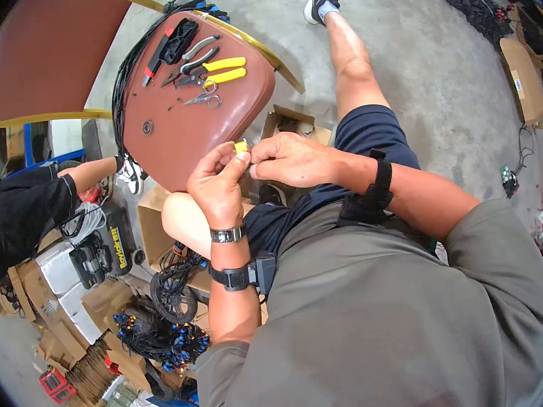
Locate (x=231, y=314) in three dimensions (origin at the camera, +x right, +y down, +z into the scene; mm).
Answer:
(-65, 176, 309)

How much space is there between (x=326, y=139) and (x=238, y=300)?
0.557 meters

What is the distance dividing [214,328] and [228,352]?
0.067 metres

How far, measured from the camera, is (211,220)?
29.7cm

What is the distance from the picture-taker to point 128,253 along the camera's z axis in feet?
3.941

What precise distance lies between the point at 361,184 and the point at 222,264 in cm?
22.5

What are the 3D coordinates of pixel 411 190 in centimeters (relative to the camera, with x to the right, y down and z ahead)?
(17.7, -1.7, 23.3)

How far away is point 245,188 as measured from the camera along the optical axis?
962 millimetres

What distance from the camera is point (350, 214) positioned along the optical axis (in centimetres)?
31.8

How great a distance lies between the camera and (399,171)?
0.241 metres

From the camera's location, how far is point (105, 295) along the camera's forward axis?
1.268 m

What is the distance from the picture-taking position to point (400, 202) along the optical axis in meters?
0.246

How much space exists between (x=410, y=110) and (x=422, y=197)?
0.674 m

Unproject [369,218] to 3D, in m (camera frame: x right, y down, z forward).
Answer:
(0.152, 0.024, 0.313)

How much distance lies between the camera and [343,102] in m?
0.467

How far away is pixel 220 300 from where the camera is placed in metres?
0.316

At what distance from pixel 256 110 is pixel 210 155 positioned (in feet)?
0.522
